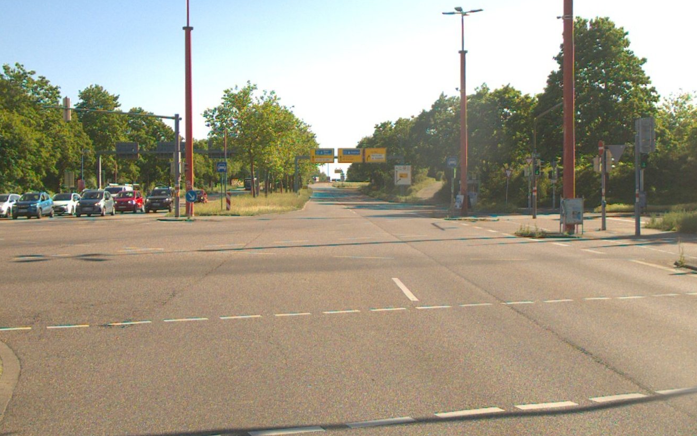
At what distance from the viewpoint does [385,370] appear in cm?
757

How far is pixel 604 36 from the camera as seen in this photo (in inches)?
2633

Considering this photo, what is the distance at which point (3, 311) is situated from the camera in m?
11.0

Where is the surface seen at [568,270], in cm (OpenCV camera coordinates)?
(437, 99, 1715)

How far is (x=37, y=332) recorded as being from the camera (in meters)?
9.47

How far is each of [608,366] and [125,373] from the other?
4.34 m

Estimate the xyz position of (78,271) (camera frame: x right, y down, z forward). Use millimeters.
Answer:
(-5160, 973, 16202)

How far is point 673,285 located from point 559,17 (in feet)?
63.3

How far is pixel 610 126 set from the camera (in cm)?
6673

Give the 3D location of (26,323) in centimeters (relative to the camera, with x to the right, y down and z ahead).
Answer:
(-384, 120, 1009)

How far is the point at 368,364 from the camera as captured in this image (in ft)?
25.9

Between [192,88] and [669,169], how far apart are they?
1592 inches

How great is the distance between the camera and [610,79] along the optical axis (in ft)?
210

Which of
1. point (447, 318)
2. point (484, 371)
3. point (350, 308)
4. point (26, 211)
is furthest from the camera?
point (26, 211)

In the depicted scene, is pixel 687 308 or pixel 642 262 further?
pixel 642 262

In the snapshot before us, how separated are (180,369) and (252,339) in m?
1.59

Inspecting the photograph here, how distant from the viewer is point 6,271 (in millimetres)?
15853

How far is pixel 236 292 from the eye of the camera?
42.5ft

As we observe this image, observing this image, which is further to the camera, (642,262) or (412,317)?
(642,262)

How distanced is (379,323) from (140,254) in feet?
36.5

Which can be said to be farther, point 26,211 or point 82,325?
point 26,211

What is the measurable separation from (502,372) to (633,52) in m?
66.9

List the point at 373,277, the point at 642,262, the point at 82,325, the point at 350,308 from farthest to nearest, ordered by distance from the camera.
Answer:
the point at 642,262
the point at 373,277
the point at 350,308
the point at 82,325
